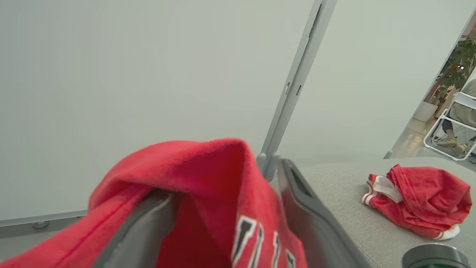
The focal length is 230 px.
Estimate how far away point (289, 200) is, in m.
0.088
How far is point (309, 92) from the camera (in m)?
0.797
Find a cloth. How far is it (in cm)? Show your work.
Position in the image: (420, 195)
Edges: (404, 228), (430, 167)
Apparent span = √((430 − 404)² + (228 − 167)²) = 66 px
Real span ≈ 11.7 cm
Depth = focal length × real span ÷ apparent span = 230 × 11.7 ÷ 66 = 40.8 cm
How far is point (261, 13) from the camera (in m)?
0.570
